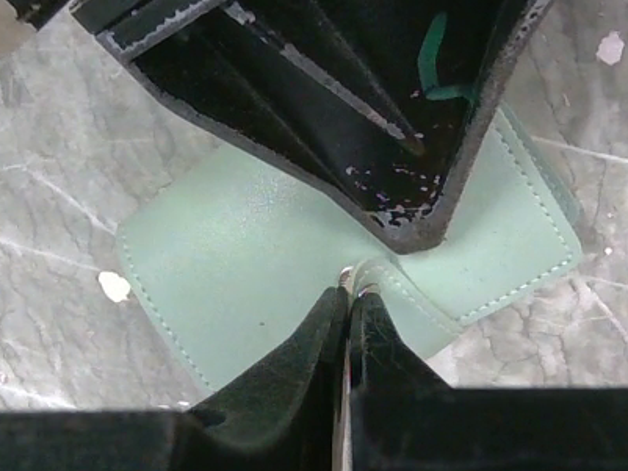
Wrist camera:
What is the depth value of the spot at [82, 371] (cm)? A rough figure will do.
21 cm
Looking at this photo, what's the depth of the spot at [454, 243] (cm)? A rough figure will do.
15 cm
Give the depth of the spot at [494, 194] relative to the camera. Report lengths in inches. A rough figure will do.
6 in
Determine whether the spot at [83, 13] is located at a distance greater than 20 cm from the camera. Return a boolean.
false
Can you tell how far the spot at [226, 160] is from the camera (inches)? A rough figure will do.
7 in
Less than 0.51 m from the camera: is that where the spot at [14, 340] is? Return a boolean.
true
